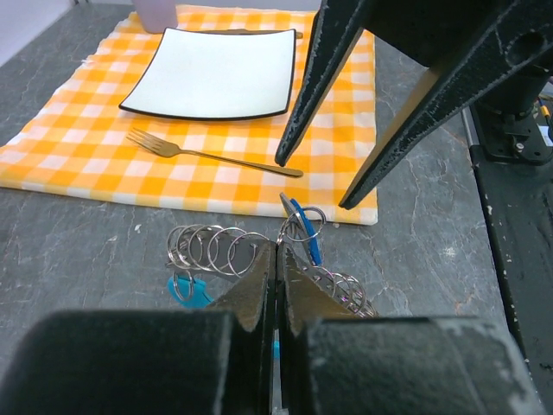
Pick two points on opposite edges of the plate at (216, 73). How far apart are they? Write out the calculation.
Physical span ≈ 21.2 cm
Edges: (144, 74), (293, 75)
Span in pixels = √((293 - 144)² + (75 - 74)²) = 149 px
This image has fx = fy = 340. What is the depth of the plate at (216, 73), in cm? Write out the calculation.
Depth = focal length · physical span / span in pixels = 340 · 21.2 / 149 = 48.4 cm
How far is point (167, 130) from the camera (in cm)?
42.4
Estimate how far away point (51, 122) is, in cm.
44.0
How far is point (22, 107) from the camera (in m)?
0.47
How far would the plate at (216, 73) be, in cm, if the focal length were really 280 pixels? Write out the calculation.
Depth = focal length · physical span / span in pixels = 280 · 21.2 / 149 = 39.8 cm
